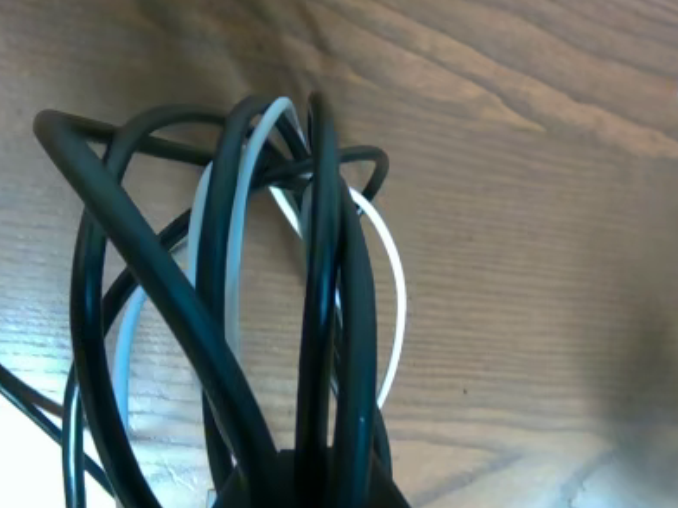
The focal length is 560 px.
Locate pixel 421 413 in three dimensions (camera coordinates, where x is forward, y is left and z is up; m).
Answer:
(0.292, -0.042, -0.084)

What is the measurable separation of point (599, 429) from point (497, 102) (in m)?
0.212

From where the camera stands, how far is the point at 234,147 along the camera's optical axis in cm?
10.7

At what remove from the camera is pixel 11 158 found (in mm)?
201

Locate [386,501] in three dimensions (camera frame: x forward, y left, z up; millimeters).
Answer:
(71, -6, -32)

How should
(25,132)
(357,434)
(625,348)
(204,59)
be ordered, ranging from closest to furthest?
(357,434) < (25,132) < (204,59) < (625,348)

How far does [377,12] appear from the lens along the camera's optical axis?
25.6 cm

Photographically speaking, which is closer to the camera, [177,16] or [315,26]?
[177,16]

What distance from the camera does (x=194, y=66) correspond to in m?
0.225

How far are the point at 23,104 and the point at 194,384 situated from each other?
12.9 centimetres

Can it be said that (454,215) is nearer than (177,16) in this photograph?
No

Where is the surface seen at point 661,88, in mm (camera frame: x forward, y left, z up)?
(338, -187, 96)

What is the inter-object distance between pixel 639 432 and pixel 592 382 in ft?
0.200

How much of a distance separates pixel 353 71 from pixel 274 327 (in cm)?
12.0

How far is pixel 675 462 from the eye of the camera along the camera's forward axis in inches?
15.26

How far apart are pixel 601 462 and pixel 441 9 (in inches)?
11.25

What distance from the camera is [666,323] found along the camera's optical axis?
365mm

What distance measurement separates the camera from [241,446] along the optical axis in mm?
74

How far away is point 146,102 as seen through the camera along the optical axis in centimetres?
21.9

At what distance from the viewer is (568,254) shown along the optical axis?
0.322 metres

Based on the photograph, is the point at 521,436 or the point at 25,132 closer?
the point at 25,132

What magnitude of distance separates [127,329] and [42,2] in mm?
124

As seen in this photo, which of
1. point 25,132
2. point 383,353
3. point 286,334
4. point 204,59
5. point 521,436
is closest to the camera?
point 25,132
